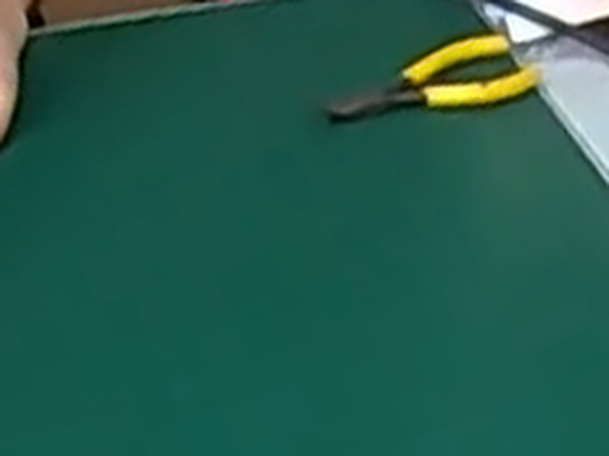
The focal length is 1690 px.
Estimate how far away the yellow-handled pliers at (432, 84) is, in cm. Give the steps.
Opposite edges: (325, 111), (537, 69)
Actual span across the view: about 10.8 cm
Span in pixels = sqrt((537 - 325)^2 + (111 - 69)^2) = 216 px
Distance = focal length * actual span / span in pixels = 1690 * 10.8 / 216 = 84.5 cm
